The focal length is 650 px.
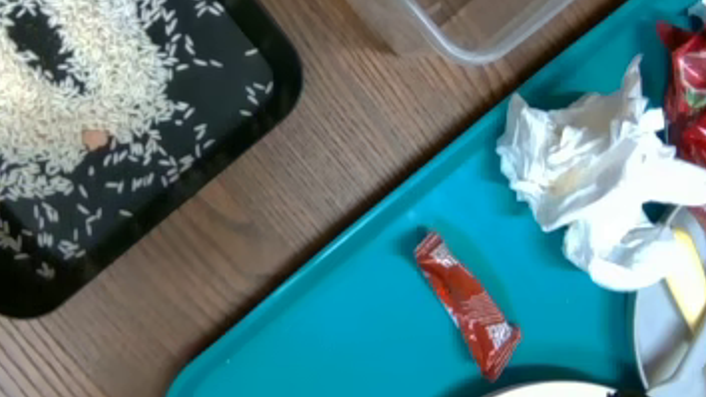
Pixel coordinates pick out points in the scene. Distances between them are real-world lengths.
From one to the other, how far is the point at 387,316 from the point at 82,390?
0.17 m

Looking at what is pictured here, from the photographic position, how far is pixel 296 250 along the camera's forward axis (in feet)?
1.15

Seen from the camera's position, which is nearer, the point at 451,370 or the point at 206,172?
the point at 206,172

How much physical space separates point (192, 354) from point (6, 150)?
143 millimetres

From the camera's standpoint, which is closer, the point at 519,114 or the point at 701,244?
the point at 519,114

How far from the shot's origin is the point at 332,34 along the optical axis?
0.34m

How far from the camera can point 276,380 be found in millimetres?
354

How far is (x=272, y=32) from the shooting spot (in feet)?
1.07

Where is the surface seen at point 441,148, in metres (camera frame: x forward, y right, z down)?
(0.360, 0.047, -0.027)

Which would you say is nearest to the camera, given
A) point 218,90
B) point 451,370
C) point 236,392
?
point 218,90

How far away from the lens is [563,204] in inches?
12.92

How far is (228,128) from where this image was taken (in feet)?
1.09

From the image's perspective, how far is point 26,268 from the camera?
0.32 metres

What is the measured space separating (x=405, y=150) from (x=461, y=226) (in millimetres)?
52

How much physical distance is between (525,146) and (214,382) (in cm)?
20.4

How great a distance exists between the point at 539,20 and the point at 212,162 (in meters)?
0.17

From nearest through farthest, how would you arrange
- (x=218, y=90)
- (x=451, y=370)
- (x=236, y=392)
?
1. (x=218, y=90)
2. (x=236, y=392)
3. (x=451, y=370)

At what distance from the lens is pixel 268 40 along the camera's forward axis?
0.33m

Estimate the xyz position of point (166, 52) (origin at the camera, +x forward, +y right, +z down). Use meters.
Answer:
(0.321, -0.095, -0.074)

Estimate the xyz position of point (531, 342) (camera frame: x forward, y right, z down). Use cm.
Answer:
(38.1, 10.0, 8.1)

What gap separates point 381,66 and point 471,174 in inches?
3.02

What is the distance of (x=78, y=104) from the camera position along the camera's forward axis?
0.32 m

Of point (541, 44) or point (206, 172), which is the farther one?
point (541, 44)
